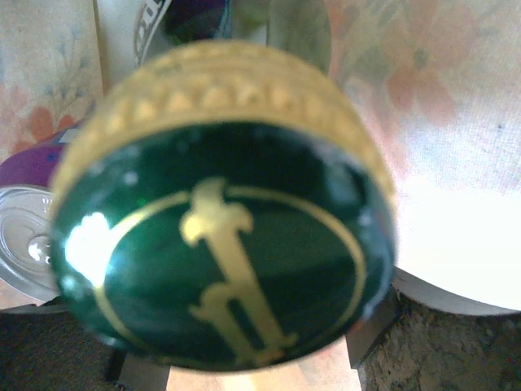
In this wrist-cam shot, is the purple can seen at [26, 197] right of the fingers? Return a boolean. false
